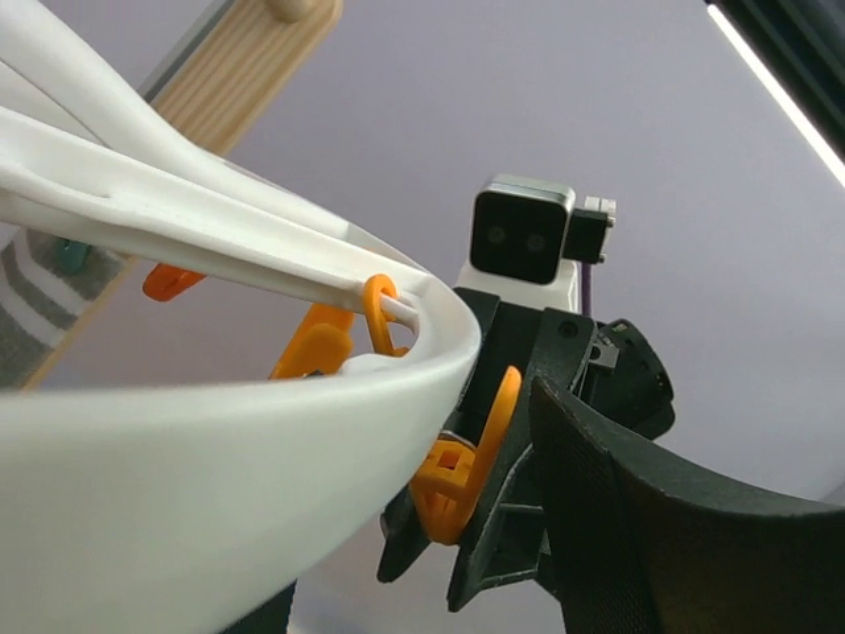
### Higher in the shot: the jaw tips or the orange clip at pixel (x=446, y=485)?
the jaw tips

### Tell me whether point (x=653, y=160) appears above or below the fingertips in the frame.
above

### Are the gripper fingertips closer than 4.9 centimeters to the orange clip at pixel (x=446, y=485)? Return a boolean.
true

